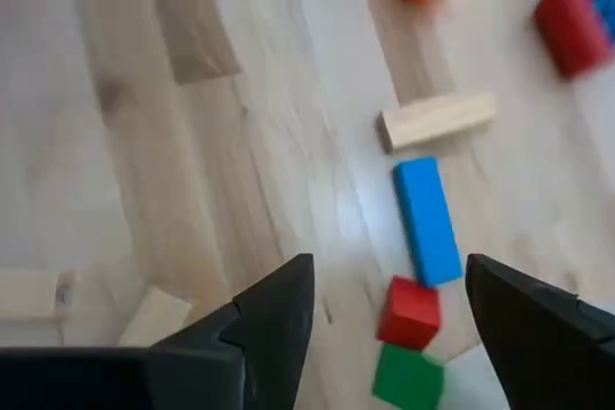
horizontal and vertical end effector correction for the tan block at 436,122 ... 3.5 cm to the right and 2.4 cm up.
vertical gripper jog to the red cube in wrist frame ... 7.3 cm down.
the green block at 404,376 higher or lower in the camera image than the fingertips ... Lower.
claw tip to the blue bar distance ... 11.3 cm.
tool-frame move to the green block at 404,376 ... 1.4 cm to the right, 10.6 cm down and 6.4 cm forward.
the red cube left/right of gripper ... Right.
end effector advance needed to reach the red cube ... 7.6 cm.
